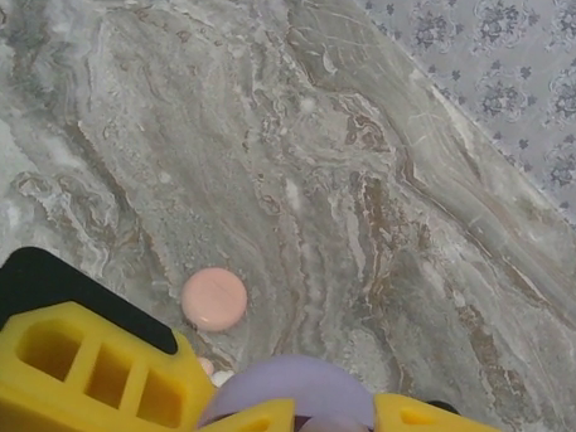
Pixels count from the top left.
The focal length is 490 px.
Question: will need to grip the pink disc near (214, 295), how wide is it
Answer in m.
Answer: 0.048

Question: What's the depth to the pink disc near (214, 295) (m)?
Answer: 0.374

